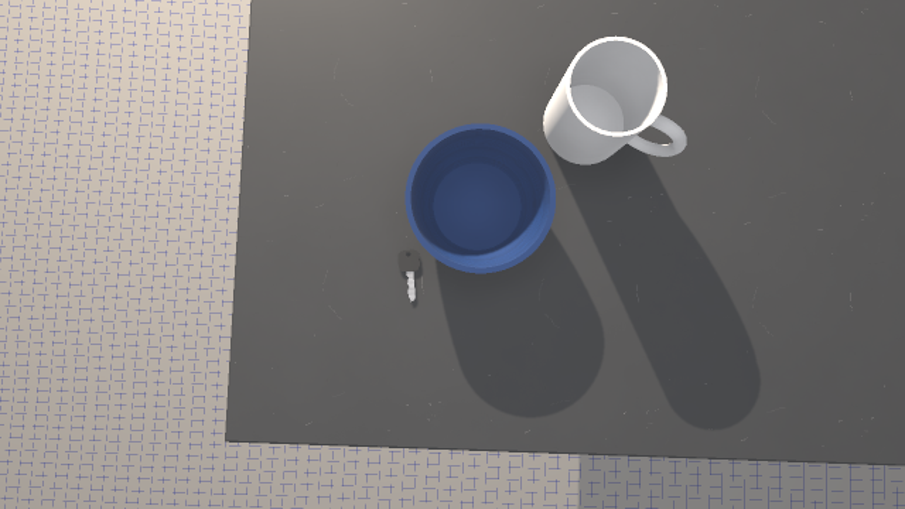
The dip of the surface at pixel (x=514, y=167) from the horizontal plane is 63 degrees.
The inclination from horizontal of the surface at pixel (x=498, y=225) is 0 degrees.
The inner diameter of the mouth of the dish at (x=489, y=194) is 110 mm.
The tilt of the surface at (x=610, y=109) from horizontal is 1 degree.
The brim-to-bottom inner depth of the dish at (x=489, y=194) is 50 mm.
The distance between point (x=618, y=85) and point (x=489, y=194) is 140 mm.
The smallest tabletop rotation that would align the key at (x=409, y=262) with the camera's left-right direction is 85 degrees.
